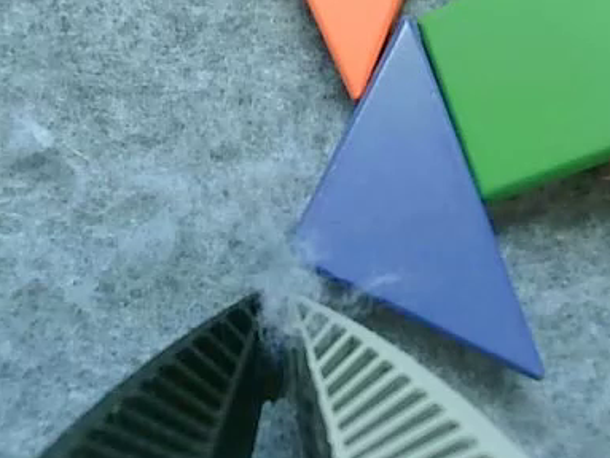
Along the viewing direction, how far away is the spot at x=539, y=183? (Unit: mm) Roughly is fine.
Estimated at 117 millimetres.
Find the depth of the green square at x=555, y=58. (Unit: mm) Roughly is fine.
Around 113 millimetres.
Compare the depth of the spot at x=512, y=422 and the spot at x=365, y=414. Which is farther?
That's the spot at x=512, y=422.
Quick one: depth of the violet-blue triangle at x=421, y=217? (Unit: mm) Roughly is fine.
About 120 millimetres from the camera.
